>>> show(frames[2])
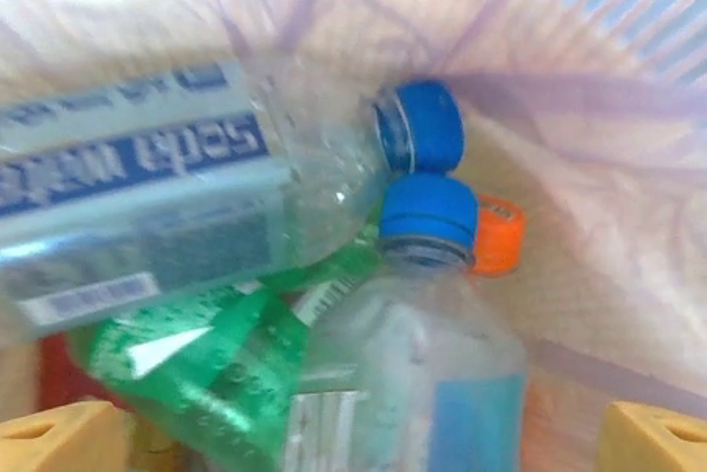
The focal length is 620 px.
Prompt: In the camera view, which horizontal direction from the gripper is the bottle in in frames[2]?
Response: Left.

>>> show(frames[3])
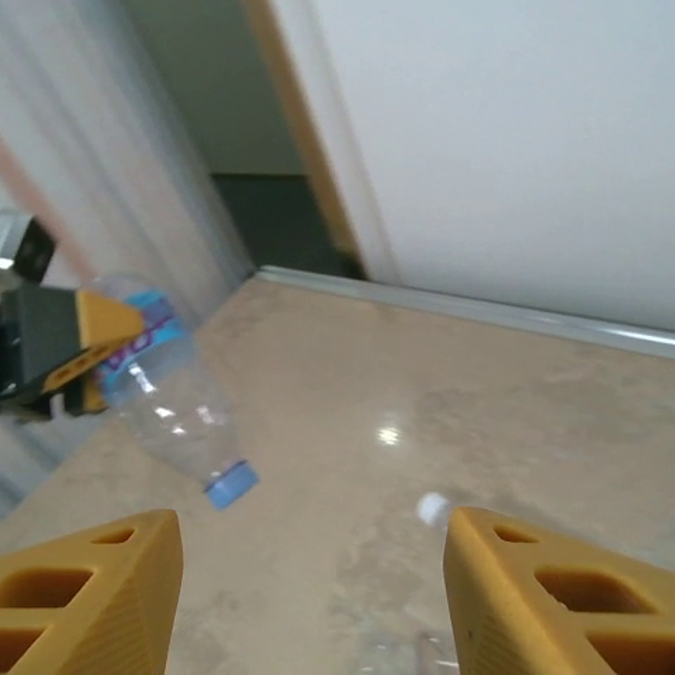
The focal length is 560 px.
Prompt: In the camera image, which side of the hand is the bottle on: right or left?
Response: Left.

